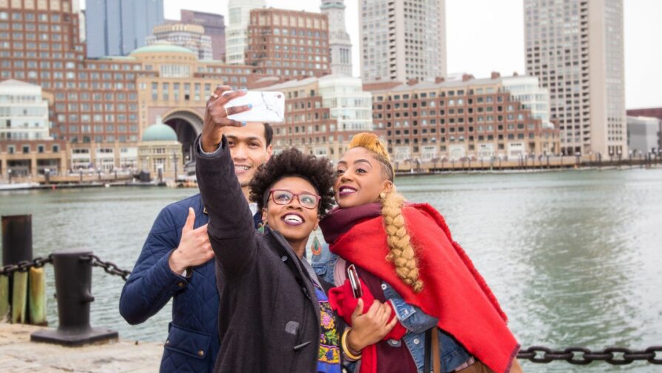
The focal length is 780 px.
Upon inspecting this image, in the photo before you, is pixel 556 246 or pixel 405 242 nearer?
pixel 405 242

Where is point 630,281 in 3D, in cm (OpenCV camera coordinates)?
(789, 250, 2080)

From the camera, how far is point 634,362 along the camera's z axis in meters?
13.3

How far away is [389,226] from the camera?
3.30 m

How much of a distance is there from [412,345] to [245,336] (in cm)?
74

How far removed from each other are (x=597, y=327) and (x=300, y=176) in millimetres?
13422

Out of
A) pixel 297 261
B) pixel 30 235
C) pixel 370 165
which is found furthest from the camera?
pixel 30 235

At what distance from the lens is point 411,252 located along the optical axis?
3232 millimetres

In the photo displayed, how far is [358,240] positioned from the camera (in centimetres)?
337

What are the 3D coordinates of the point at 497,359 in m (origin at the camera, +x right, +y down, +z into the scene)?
(0.68, 0.71, 3.22)

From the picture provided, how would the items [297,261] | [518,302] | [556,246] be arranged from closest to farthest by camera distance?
[297,261] → [518,302] → [556,246]

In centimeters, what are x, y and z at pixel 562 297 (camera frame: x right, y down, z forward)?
(548, 263, 1868)

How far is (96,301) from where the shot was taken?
1844 cm

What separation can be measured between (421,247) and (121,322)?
543 inches

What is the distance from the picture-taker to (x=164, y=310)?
58.2 ft

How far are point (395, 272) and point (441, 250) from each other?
0.70 ft

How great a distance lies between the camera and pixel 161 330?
15480mm

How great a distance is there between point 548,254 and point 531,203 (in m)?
27.5

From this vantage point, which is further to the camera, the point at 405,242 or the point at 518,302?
the point at 518,302

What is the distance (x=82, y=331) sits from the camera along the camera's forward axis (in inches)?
336

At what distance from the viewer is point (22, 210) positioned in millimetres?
56048

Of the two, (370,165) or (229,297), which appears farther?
(370,165)

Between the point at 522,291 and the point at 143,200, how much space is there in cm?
5645
